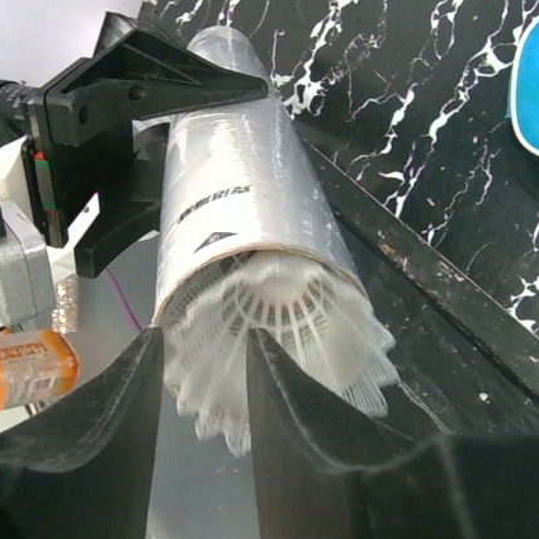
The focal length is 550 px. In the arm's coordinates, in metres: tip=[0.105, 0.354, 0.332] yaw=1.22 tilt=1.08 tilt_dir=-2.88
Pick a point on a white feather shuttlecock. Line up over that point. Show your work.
White feather shuttlecock: at (278, 293)
Going straight down, the gripper lands at: (292, 326)
Gap right in the image ≈ -0.002 m
Gap up in the image ≈ 0.011 m
Image right, in the arm's axes = (cos(yaw), sin(yaw)) = (cos(1.22), sin(1.22)) = (0.344, 0.939)
Image up, in the arm's axes = (-sin(yaw), cos(yaw)) = (-0.939, 0.344)
Move = gap right * image right + gap up * image up = -0.002 * (0.344, 0.939) + 0.011 * (-0.939, 0.344) = (-0.011, 0.002) m
Target = tip + move = (0.105, 0.354) + (-0.011, 0.002) = (0.094, 0.356) m
Length of the move = sqrt((-0.011)^2 + 0.002^2) = 0.011 m
Lined up to begin with (within 0.02 m)? 0.011 < 0.02, so yes
